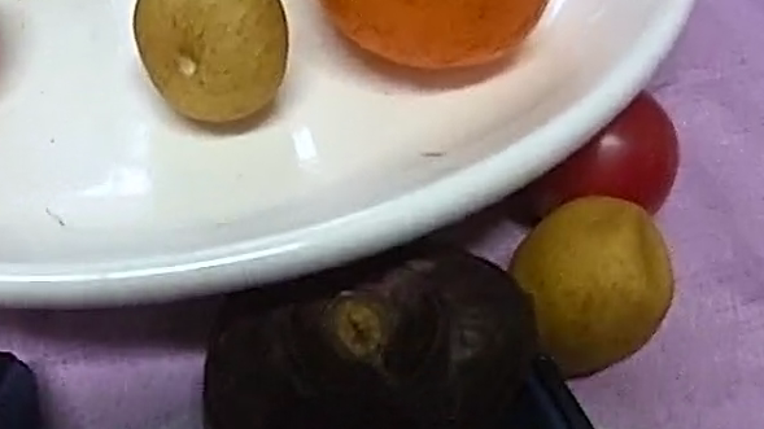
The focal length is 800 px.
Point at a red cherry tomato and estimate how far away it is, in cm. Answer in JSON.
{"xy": [620, 157], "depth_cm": 12.3}
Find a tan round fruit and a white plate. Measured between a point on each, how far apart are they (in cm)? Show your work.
Tan round fruit: at (212, 40), depth ≈ 12.3 cm
White plate: at (73, 222), depth ≈ 12.5 cm
Difference across the image ≈ 3.6 cm
Depth difference = 12.5 - 12.3 = 0.2 cm
Distance = √(difference across the image² + depth difference²) = √(3.6² + 0.2²) = 3.6 cm
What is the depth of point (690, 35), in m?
0.165
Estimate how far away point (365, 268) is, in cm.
10.9
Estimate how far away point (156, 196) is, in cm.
13.1
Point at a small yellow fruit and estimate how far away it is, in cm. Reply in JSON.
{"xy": [594, 283], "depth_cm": 10.8}
